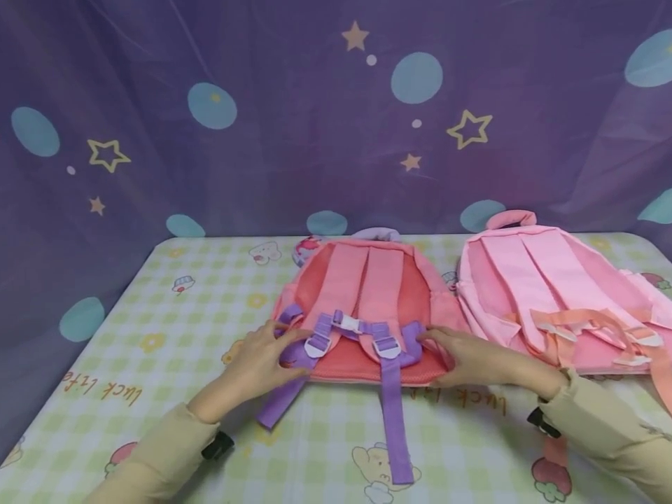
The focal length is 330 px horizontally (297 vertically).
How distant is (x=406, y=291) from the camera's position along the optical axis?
1.789 ft

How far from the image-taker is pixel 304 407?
45.1cm

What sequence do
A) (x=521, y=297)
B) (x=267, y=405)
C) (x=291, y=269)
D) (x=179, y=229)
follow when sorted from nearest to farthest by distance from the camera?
(x=267, y=405) < (x=521, y=297) < (x=291, y=269) < (x=179, y=229)

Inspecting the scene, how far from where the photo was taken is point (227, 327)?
0.56 m

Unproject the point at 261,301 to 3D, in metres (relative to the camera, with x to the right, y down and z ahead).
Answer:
(-0.135, 0.099, 0.599)

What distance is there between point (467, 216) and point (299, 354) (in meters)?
0.45

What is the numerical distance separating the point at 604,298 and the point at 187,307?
667 millimetres

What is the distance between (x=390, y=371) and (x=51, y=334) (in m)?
0.50

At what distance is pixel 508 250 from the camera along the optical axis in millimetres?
586

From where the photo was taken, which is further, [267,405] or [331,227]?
[331,227]

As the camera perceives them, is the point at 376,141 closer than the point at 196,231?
Yes

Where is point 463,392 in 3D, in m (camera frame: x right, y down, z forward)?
(0.172, 0.211, 0.454)

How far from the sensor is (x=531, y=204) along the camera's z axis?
0.63m

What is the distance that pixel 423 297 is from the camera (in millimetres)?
535

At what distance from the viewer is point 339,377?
445 mm

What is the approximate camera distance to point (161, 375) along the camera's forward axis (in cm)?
50.0

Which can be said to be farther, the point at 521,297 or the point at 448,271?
the point at 448,271

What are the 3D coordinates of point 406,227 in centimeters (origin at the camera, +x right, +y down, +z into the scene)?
(14.7, -5.7, 70.1)

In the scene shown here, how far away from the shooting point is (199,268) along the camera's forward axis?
666mm

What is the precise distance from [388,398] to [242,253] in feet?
1.40

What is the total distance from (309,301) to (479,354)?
261 mm

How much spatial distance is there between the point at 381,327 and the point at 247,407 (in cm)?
21.9

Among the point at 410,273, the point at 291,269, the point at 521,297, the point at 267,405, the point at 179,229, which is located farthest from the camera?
the point at 179,229
